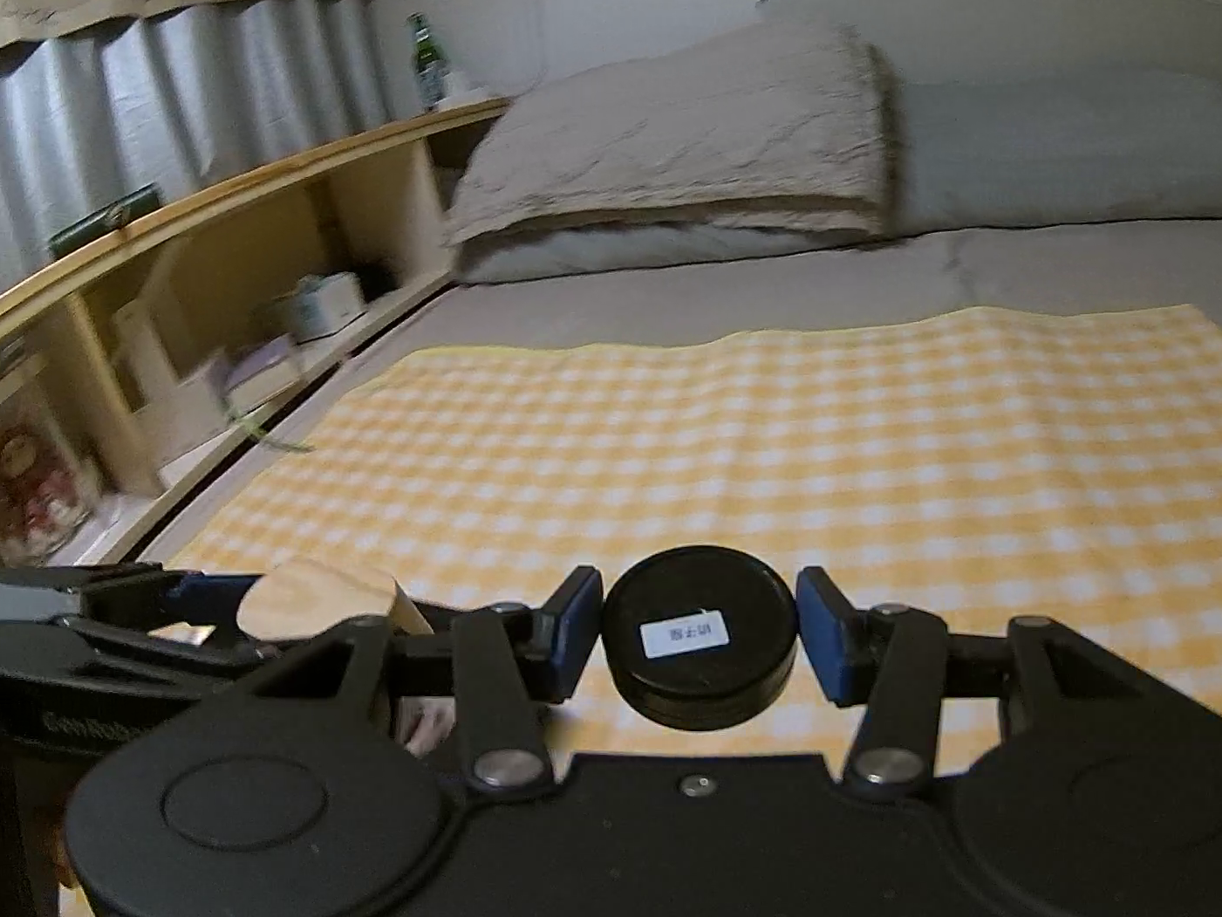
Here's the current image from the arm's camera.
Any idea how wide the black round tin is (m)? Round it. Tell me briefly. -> Somewhere near 0.04 m.
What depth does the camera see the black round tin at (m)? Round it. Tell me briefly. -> It's roughly 0.12 m from the lens.
